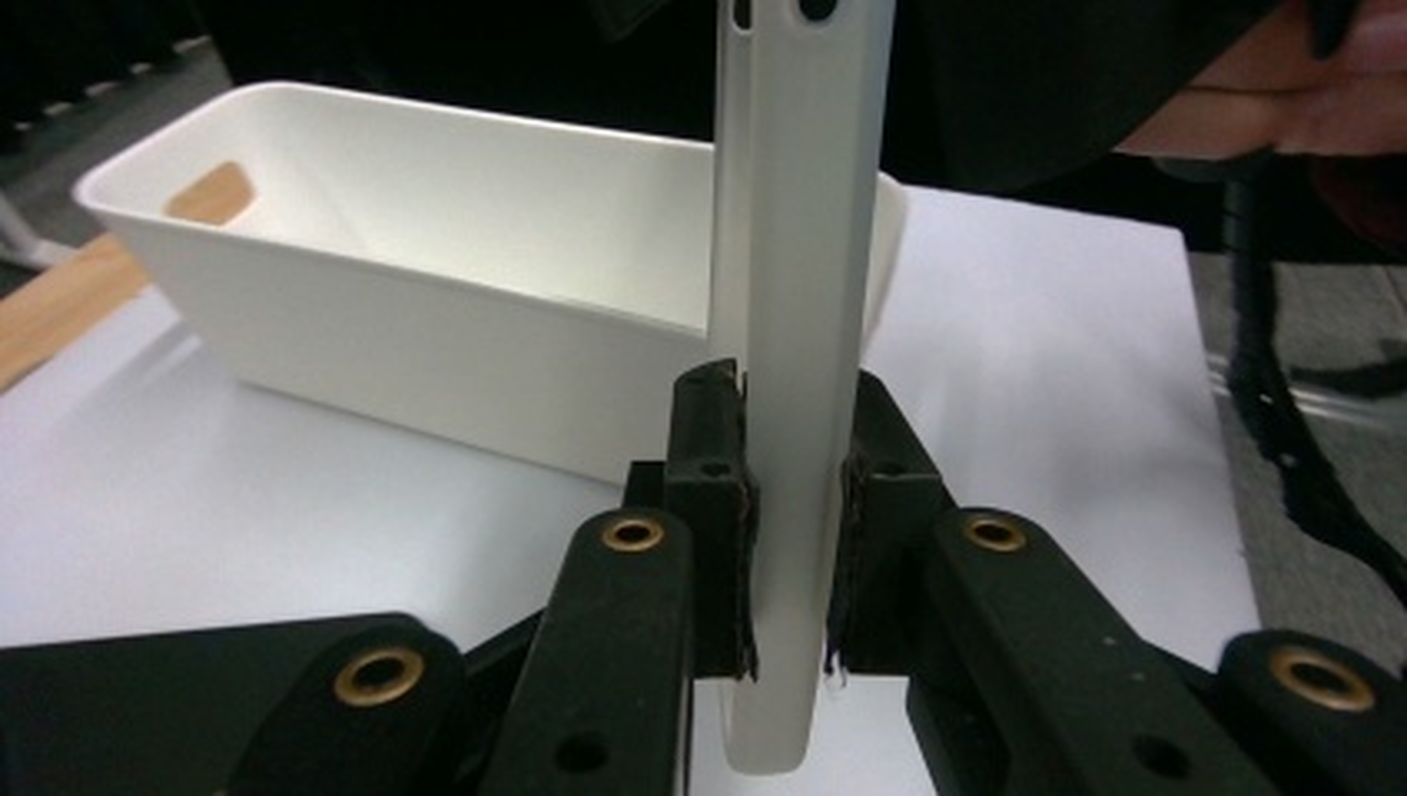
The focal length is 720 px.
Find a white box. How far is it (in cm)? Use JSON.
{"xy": [446, 283], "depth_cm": 21.2}
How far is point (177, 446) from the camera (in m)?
0.292
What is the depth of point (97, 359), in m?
0.327
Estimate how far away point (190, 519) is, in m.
0.268
